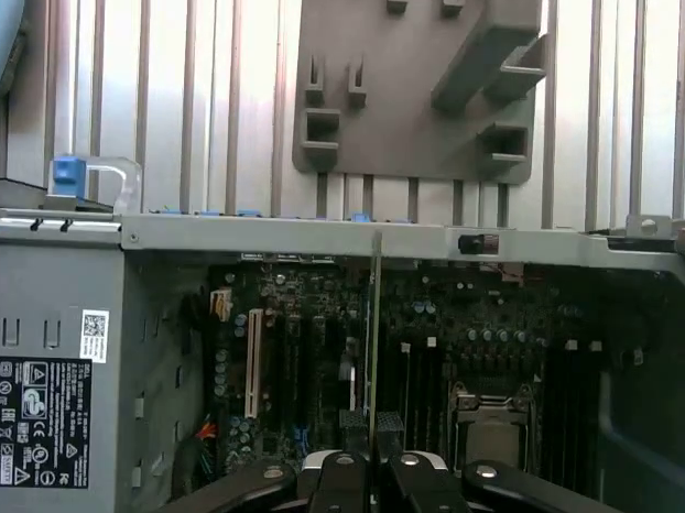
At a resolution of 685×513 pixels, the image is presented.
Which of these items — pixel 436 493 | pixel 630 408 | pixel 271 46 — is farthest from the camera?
pixel 271 46

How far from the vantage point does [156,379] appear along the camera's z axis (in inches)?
10.27

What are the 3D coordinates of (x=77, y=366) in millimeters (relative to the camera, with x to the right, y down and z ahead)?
(-130, 54, 211)

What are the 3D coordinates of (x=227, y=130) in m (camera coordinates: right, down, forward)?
(-0.100, -0.110, 0.380)

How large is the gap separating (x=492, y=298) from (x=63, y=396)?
0.306 metres

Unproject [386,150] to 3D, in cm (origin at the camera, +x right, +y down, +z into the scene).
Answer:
(3.7, -9.1, 37.8)

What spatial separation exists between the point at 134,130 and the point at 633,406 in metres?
0.462

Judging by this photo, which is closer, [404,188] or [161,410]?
[161,410]

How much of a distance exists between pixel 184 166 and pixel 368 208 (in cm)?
16.4

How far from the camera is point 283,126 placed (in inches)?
15.00

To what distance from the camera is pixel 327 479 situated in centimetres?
10.6

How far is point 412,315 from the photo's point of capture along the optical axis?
1.185 feet

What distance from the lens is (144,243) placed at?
20.8 centimetres

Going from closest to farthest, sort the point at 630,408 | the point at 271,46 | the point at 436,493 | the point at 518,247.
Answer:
the point at 436,493
the point at 518,247
the point at 630,408
the point at 271,46

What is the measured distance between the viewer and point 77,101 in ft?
1.235

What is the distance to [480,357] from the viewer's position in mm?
356

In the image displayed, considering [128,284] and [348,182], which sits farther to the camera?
[348,182]

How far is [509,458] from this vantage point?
1.161 feet

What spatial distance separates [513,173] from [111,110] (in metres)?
0.354

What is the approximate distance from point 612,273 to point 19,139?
1.588ft

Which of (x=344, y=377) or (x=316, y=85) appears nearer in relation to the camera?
(x=344, y=377)

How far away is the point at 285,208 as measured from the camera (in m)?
0.380

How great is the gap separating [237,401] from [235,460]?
50 millimetres
